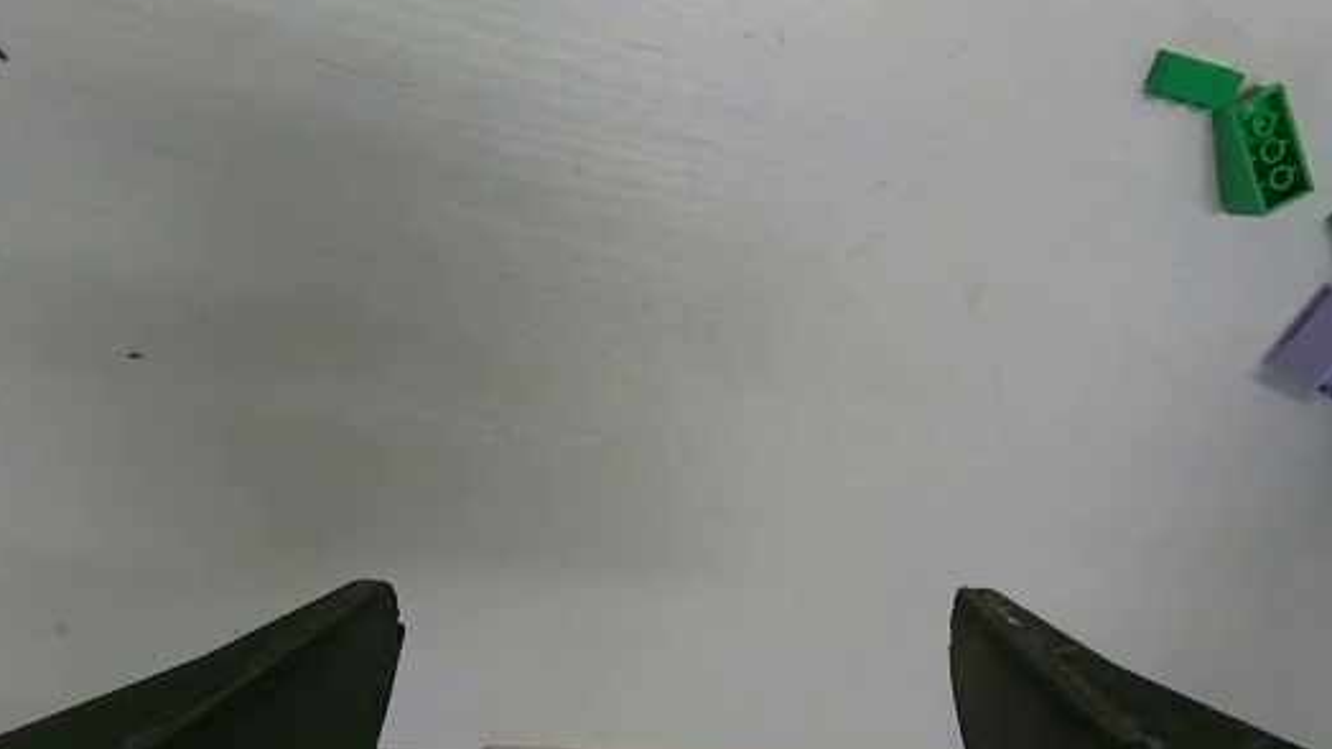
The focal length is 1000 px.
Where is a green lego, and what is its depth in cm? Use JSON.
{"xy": [1264, 174], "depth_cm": 27.8}
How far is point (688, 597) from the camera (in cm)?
33.7
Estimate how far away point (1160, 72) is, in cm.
26.3
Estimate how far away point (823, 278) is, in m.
0.279
